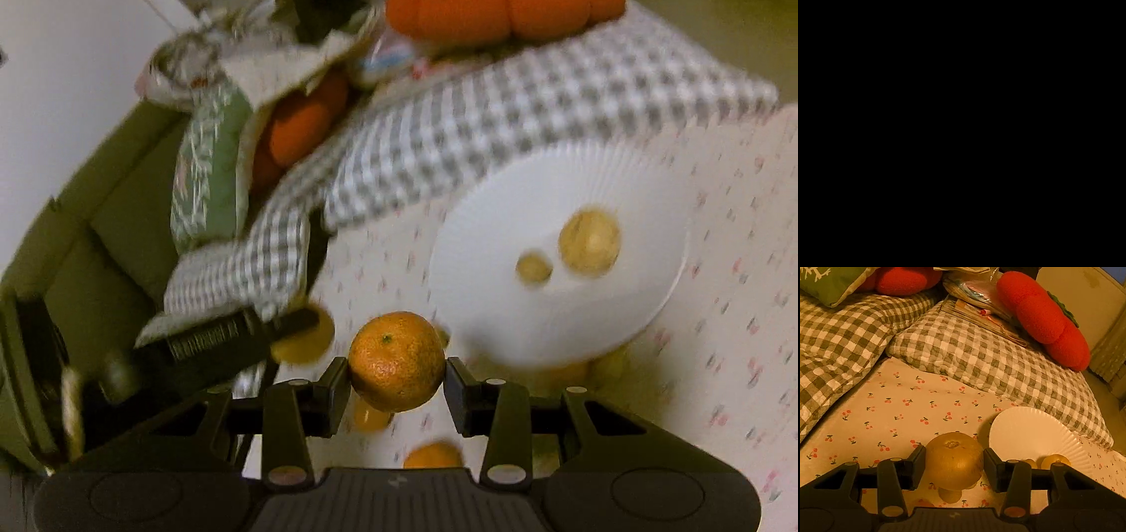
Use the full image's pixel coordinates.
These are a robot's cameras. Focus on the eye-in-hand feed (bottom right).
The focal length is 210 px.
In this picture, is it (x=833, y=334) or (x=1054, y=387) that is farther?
(x=1054, y=387)

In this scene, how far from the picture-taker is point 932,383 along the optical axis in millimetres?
372

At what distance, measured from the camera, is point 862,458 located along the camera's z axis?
9.10 inches

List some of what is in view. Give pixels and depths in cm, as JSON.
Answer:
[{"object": "golden-brown round fruit", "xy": [954, 460], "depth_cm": 13.4}, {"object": "white plate", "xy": [1027, 433], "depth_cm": 34.1}, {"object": "cherry-print sheet", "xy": [894, 413], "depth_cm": 29.7}]

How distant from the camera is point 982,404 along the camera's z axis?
1.213ft

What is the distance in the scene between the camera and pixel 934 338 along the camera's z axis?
0.373 metres

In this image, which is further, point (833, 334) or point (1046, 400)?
point (1046, 400)

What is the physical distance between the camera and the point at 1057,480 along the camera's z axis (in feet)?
0.244

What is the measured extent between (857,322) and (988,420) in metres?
0.286

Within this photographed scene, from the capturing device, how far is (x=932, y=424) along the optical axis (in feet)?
1.020

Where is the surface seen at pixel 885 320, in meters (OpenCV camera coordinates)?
(-0.146, -0.152, 0.355)

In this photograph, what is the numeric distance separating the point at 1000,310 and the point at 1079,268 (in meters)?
1.868

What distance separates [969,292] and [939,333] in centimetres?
23.5

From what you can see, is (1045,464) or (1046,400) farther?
(1046,400)

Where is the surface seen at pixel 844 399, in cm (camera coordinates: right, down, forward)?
(-17.8, -0.1, 27.7)

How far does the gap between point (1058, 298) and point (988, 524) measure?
7.632 feet

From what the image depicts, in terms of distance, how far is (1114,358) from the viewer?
177.0 centimetres

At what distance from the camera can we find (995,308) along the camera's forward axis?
1.775 feet
